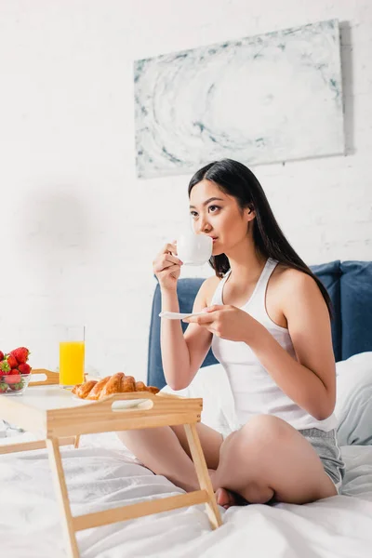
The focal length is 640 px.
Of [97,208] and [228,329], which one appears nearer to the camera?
[228,329]

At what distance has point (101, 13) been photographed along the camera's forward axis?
3016 millimetres

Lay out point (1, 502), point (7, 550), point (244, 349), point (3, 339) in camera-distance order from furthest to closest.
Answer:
point (3, 339) > point (244, 349) > point (1, 502) > point (7, 550)

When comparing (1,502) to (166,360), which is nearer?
(1,502)

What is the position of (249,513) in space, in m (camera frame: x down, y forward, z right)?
(0.46, 1.24, 0.12)

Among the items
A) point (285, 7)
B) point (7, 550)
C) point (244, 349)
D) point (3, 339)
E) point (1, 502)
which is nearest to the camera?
point (7, 550)

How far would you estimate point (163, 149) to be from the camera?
2.81m

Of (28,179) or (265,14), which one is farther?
(28,179)

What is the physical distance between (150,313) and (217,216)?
131cm

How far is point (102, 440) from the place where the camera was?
196 centimetres

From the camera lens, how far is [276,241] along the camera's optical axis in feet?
5.47

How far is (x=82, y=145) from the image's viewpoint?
305cm

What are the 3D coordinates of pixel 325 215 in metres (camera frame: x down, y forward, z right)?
(-0.25, 2.53, 0.56)

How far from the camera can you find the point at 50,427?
1120mm

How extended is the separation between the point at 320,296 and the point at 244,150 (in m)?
1.25

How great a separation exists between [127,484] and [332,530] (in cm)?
46

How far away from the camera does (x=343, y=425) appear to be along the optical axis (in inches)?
74.5

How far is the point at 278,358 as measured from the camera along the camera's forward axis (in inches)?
54.4

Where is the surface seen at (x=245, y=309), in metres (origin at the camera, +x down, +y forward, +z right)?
(0.08, 1.63, 0.15)

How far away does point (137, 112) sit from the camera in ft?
9.44

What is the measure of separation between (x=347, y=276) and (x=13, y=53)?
2.07 metres

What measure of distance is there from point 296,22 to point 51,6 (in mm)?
1282

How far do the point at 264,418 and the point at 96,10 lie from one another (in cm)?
239
